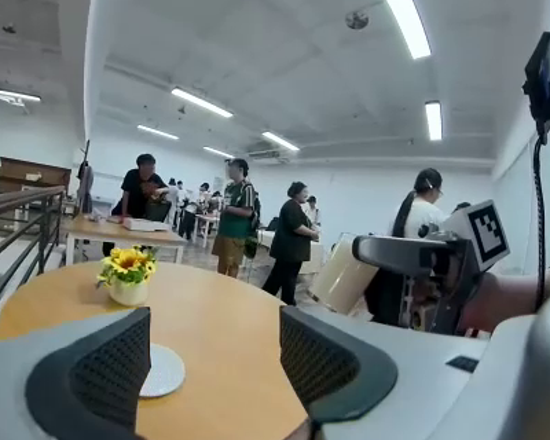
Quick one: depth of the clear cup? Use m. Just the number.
Not in view
Give a pixel on the dish, and its distance along the optical axis in m.
(162, 371), 0.33 m
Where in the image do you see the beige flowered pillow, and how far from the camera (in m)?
Not in this picture
